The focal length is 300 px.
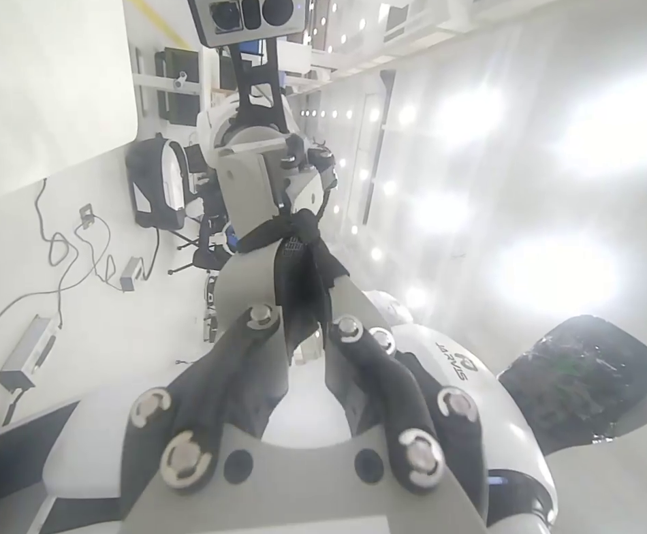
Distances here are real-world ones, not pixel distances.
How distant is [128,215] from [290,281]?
7.687 feet

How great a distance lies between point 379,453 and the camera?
6.5 cm

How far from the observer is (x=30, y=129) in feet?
1.013

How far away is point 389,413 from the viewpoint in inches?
2.85

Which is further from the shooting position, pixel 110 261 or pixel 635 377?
pixel 110 261

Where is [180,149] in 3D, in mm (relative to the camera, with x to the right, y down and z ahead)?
(-1117, -919, 2268)

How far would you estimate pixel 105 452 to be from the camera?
33.4 cm

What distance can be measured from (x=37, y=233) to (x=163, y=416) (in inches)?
63.98

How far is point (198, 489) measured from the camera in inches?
2.22

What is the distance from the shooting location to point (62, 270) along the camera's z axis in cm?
137.9

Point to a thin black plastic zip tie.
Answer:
[301, 236]

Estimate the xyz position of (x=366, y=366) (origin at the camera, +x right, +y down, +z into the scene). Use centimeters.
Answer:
(1.2, 2.7, 8.7)

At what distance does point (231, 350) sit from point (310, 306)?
5.0cm

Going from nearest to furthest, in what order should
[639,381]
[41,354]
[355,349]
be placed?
1. [355,349]
2. [639,381]
3. [41,354]

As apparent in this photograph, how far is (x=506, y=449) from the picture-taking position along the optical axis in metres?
0.399

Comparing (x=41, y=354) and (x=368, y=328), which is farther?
(x=41, y=354)

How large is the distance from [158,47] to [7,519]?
3.138 m

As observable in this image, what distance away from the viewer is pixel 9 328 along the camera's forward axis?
3.647 feet
